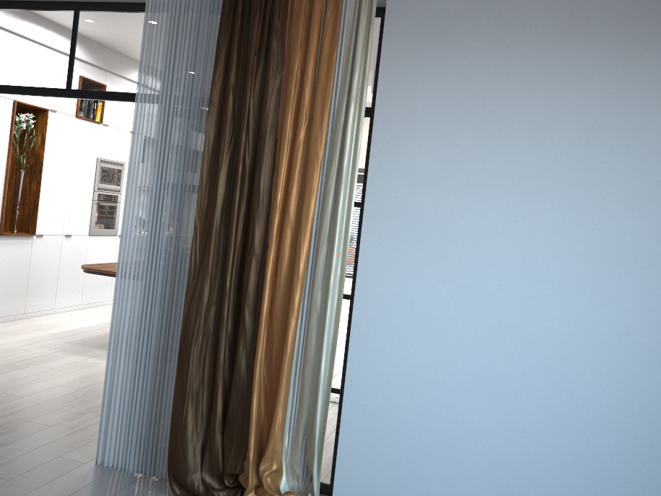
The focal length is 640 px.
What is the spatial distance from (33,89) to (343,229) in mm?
2332

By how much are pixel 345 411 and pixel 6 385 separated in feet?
9.72

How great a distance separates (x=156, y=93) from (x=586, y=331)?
8.44 feet

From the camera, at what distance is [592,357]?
9.81 feet

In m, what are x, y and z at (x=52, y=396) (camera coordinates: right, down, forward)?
(-2.04, 1.08, 4.78)

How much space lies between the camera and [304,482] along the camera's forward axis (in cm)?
333

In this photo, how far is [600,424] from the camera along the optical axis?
2.99m

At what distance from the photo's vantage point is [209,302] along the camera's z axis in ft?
11.0

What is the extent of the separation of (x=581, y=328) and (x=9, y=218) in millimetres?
6547

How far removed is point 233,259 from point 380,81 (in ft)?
3.91

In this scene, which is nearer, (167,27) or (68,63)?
(167,27)

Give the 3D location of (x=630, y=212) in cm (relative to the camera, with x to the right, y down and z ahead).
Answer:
(139, -16, 293)

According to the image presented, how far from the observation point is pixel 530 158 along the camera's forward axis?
3.05 m

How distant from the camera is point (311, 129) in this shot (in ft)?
10.6

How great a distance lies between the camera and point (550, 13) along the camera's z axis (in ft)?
9.87

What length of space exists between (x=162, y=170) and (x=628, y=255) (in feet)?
8.04

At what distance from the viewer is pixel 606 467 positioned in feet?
9.78

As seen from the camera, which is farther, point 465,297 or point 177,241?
point 177,241

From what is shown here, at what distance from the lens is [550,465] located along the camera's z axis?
3.05m

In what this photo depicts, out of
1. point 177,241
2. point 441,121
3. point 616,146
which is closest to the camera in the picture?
point 616,146

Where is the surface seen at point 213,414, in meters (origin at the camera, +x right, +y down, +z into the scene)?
(-0.60, 0.85, 3.33)

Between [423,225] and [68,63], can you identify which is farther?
[68,63]

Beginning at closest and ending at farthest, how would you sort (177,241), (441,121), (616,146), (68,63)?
(616,146) < (441,121) < (177,241) < (68,63)
